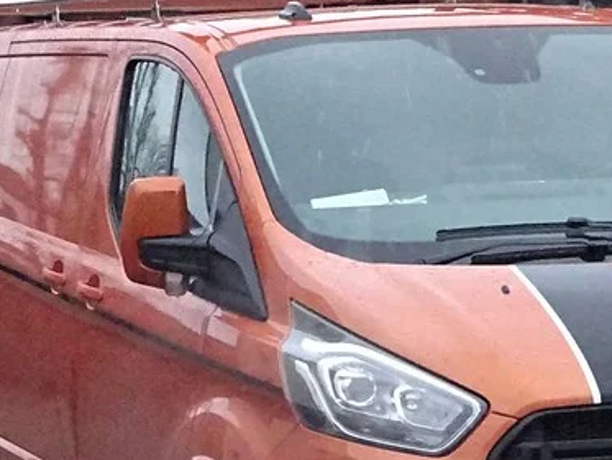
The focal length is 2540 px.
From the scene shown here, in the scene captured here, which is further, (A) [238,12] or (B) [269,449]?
(A) [238,12]

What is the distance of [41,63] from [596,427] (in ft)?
10.9

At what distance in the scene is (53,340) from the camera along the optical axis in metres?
8.29

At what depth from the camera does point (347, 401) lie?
6.38 metres

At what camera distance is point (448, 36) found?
7584 mm

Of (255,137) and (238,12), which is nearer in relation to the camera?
(255,137)

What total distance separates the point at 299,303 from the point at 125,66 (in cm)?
169

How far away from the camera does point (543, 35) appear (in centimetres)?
766

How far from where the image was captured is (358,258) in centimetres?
675

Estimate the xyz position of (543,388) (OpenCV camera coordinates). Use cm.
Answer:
(59, 39, 624)

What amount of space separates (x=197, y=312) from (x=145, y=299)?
382 mm

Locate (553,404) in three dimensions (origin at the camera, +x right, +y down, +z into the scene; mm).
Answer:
(609, 429, 6228)

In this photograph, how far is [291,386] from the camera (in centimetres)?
652

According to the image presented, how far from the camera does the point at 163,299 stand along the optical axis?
7.38m

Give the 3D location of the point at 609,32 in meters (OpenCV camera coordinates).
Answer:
(0.92, -0.60, 7.75)

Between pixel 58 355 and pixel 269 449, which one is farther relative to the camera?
pixel 58 355

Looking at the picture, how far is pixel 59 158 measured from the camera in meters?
8.50

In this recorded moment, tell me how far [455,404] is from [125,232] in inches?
54.1

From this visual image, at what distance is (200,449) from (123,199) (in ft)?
4.04

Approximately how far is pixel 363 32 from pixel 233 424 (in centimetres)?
141

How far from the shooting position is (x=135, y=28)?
813cm
